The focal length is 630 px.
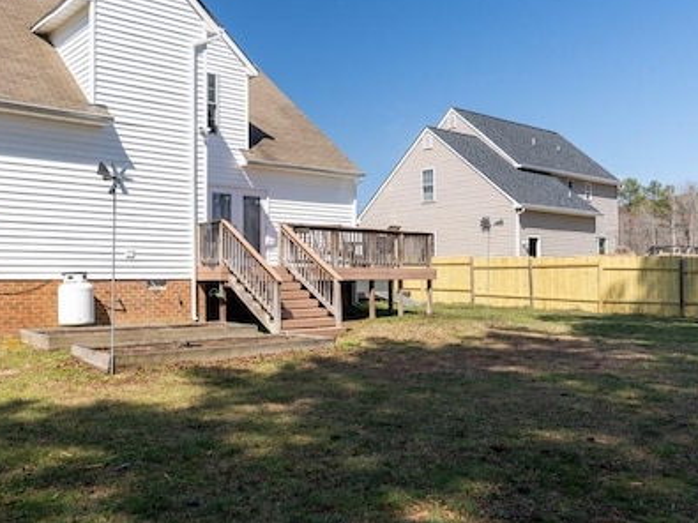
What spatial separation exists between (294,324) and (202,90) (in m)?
5.87

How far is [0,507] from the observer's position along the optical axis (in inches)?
149

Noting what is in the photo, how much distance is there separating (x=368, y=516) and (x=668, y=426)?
3592mm

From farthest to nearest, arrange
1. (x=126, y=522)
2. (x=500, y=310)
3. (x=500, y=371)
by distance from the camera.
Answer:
(x=500, y=310) → (x=500, y=371) → (x=126, y=522)

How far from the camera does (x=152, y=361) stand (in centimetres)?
859

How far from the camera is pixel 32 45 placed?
13.5 m

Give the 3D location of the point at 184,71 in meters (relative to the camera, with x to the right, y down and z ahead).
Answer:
(-3.61, -4.16, 13.76)

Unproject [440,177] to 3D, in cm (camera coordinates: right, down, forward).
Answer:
(424, -390, 2975)

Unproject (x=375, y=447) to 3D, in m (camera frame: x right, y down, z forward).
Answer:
(0.21, 1.51, 5.14)

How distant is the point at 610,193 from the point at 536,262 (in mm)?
16247

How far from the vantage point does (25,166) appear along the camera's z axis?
11583 mm

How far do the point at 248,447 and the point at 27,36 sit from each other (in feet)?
40.9

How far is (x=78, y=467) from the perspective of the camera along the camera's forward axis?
456 centimetres

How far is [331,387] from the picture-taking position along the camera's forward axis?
758cm

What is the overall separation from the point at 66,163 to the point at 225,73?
4.81m

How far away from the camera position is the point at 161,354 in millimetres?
8708

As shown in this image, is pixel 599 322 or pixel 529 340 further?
pixel 599 322

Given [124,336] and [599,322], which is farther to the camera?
[599,322]

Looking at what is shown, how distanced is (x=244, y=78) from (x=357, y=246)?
506cm

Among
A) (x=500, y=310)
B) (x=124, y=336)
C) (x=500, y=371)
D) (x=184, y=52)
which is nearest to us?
(x=500, y=371)

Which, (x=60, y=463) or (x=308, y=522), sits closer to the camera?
(x=308, y=522)

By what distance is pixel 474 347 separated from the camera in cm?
1120

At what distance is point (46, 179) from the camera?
11.8 meters
